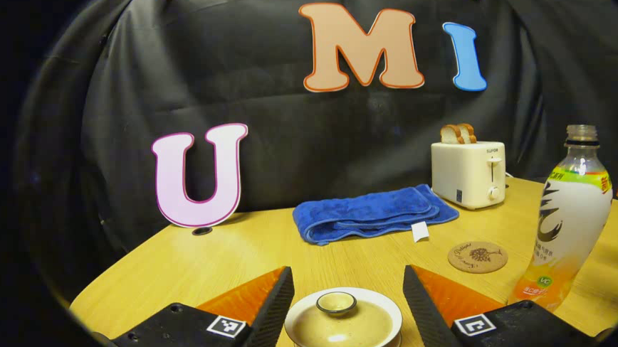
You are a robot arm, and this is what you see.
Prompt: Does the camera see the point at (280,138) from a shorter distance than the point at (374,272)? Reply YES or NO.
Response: NO.

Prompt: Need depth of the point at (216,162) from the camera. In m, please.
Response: ~0.571 meters.

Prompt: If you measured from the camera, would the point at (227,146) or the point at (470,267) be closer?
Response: The point at (470,267).

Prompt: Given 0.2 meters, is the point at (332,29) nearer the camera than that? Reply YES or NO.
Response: NO.

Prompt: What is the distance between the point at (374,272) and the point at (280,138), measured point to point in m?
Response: ~0.431 meters.

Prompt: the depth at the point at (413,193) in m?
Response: ~0.496 meters.

